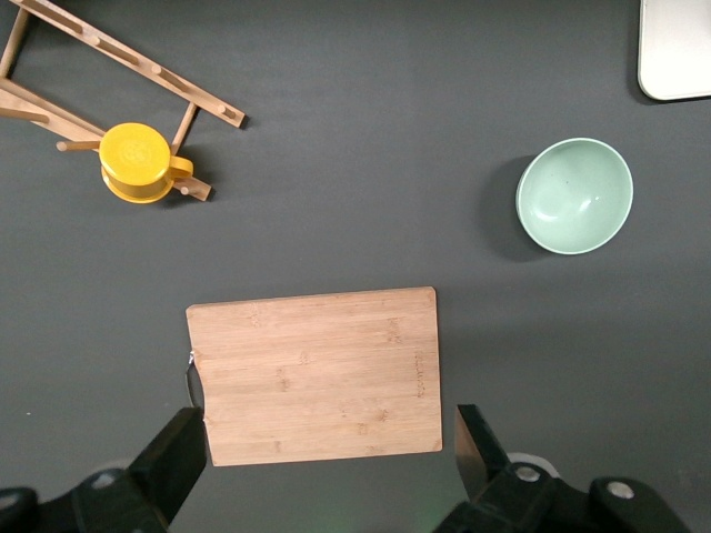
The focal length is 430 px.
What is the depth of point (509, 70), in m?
0.524
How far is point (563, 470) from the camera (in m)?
0.627
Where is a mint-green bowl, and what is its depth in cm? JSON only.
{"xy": [573, 194], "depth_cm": 54.4}
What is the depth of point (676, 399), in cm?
60.5
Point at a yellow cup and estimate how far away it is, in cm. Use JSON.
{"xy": [139, 167], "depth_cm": 44.5}
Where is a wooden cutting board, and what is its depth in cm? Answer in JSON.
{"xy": [329, 376], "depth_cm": 58.7}
